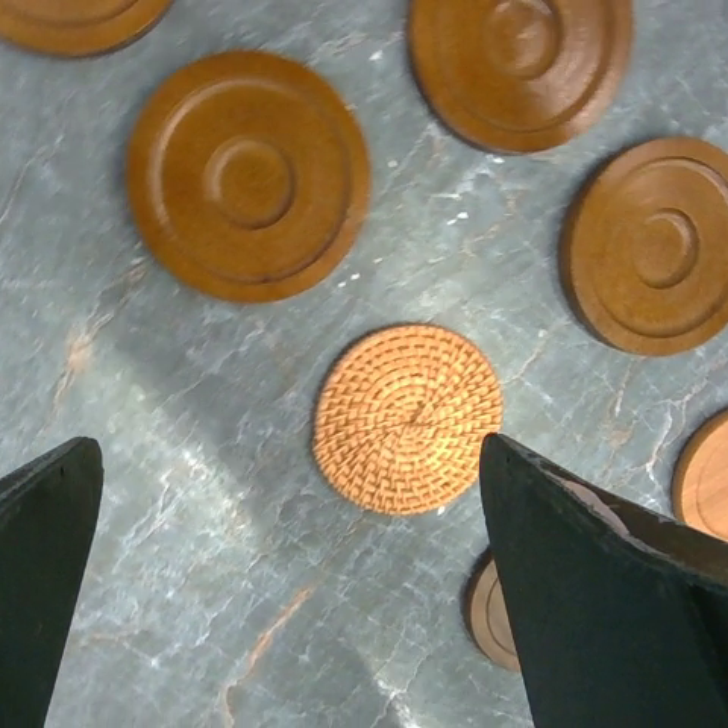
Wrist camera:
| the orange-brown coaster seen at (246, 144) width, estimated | 10.7 centimetres |
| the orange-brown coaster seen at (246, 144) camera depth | 29.0 centimetres |
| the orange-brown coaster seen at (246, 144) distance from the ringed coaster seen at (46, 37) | 9.2 centimetres |
